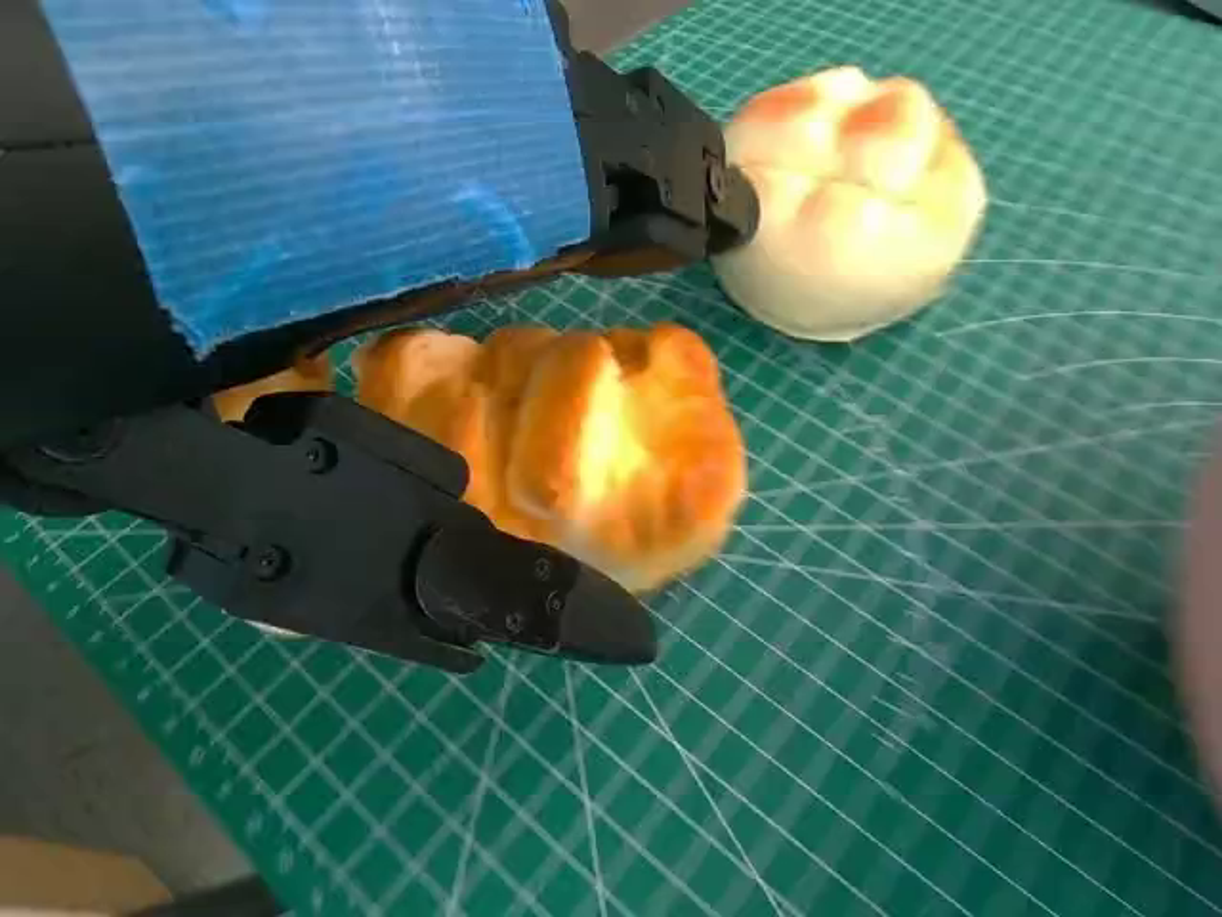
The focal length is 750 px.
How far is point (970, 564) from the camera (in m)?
0.160
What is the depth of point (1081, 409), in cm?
18.4
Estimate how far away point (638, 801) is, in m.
0.135
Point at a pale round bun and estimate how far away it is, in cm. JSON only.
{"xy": [848, 201], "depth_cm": 17.0}
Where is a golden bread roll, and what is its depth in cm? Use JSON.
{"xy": [573, 446], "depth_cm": 13.2}
